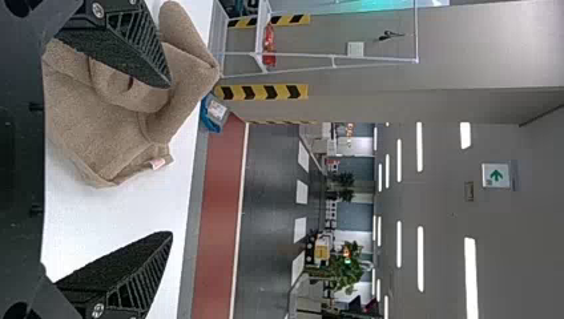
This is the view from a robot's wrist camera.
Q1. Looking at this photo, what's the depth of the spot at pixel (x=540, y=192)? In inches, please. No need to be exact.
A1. 94

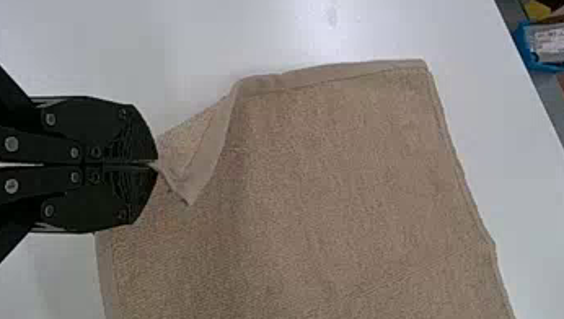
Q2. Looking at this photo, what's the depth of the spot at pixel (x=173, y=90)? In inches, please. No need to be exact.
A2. 11

